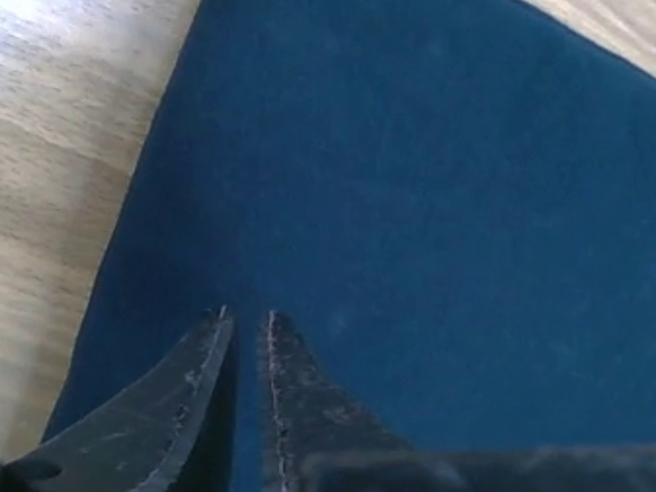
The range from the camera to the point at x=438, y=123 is 8.6 inches.
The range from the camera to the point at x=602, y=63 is 9.2 inches.
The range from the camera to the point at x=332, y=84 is 8.1 inches.
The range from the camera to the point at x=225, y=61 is 7.7 inches.
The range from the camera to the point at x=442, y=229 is 8.9 inches.
